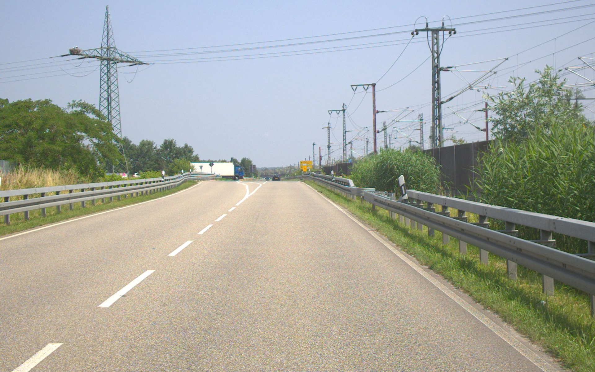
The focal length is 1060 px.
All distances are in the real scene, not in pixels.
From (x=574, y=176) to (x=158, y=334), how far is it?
30.8 feet

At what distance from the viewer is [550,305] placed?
1103 cm

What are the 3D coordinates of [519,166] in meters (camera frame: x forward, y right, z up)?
(19.80, 4.18, 0.30)

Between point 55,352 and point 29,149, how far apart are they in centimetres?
3715

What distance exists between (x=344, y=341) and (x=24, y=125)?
126 ft

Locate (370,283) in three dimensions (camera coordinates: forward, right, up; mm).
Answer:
(13910, 987, -1313)

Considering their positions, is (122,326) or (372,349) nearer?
(372,349)

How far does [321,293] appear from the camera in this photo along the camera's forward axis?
41.7ft

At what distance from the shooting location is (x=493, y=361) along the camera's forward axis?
27.3 ft

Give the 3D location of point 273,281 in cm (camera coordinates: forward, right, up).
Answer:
(1409, -29, -130)

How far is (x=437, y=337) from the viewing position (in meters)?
9.56

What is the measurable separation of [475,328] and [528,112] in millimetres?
11994

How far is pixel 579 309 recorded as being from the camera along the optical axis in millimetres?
11545

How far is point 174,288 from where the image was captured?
13098mm

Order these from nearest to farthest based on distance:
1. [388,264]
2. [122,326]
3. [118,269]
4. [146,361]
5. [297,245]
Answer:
[146,361] → [122,326] → [118,269] → [388,264] → [297,245]

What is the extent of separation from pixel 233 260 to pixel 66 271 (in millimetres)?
2881

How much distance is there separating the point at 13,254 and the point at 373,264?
6172 millimetres

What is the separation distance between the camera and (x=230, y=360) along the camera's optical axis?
8439 millimetres

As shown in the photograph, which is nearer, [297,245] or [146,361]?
[146,361]

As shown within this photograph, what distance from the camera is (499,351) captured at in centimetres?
884

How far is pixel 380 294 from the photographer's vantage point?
41.4 feet

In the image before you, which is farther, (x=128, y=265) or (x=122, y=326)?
(x=128, y=265)

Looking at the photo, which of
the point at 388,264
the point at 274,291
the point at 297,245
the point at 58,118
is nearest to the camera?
the point at 274,291
